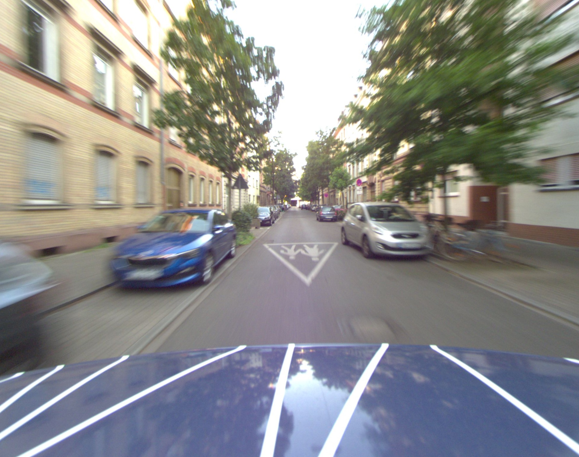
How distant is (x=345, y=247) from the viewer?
33.6 ft

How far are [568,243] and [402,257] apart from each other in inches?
229

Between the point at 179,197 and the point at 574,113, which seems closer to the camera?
the point at 574,113

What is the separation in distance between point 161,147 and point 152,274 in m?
10.5

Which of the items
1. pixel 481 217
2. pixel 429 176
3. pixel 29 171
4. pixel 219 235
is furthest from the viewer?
pixel 481 217

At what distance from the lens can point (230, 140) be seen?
37.2 feet

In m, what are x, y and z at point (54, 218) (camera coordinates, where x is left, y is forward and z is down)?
(6.46, 7.67, -0.30)

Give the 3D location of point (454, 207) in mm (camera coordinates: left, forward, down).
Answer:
(-8696, 14450, -1153)

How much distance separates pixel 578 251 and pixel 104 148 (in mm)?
15380

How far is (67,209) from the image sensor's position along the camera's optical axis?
7934 mm

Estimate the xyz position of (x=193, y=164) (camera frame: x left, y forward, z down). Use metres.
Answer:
(6.25, 17.80, -4.23)

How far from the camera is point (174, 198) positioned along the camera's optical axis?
15.4 metres

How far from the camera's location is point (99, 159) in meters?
9.53

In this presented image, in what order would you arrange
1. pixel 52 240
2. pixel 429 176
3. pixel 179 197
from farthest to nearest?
pixel 179 197 → pixel 429 176 → pixel 52 240

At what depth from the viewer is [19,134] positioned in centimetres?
652

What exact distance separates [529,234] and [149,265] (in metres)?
12.1

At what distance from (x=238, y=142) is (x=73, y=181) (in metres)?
6.07

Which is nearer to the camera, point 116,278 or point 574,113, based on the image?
point 116,278

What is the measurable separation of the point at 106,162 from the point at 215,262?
6942 millimetres

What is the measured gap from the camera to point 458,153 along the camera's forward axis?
21.1ft

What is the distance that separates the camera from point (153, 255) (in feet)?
17.9

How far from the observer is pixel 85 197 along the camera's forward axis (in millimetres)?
8704

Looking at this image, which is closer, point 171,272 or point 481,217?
point 171,272
